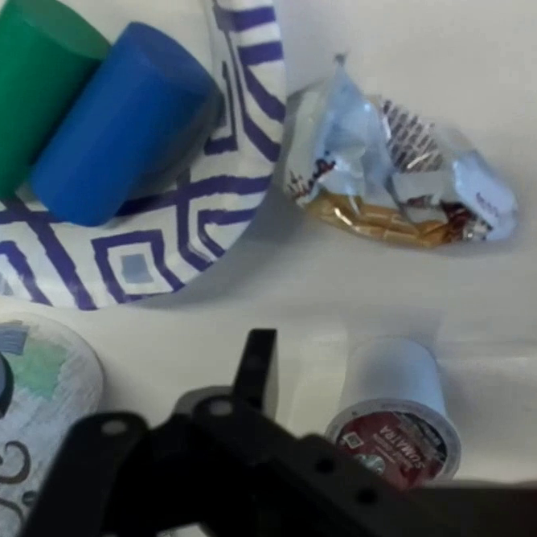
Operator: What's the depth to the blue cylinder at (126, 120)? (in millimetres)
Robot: 174 mm.
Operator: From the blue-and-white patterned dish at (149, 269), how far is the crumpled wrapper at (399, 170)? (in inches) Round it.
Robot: 3 in.
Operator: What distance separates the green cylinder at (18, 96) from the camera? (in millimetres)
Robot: 176 mm.
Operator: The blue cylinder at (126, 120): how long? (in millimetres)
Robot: 66 mm.
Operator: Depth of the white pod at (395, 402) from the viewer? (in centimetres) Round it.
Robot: 20 cm.
